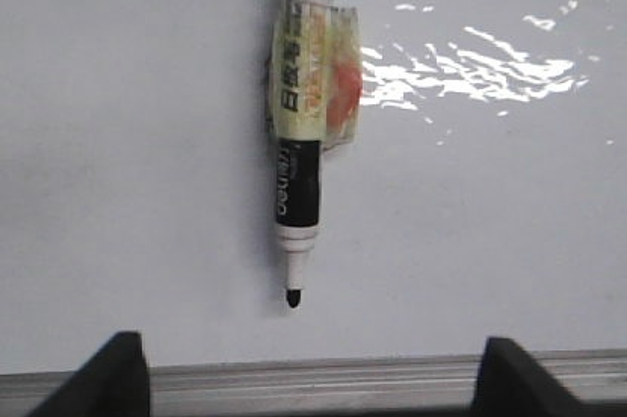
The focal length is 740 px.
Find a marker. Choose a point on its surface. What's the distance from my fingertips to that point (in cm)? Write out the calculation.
Where the fingertips would meet: at (312, 387), depth ≈ 11.6 cm
Marker: at (301, 68), depth ≈ 21.8 cm
Ahead = object depth - fingertip depth = 21.8 - 11.6 = 10.2 cm
Right of the fingertips ≈ -0.4 cm
Down from the fingertips ≈ -6.4 cm
Distance = √(ahead² + right² + down²) = √(10.2² + (-0.4)² + (-6.4)²) = 12.0 cm
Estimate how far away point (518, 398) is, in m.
0.093
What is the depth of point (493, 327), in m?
0.263
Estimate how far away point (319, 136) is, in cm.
22.6
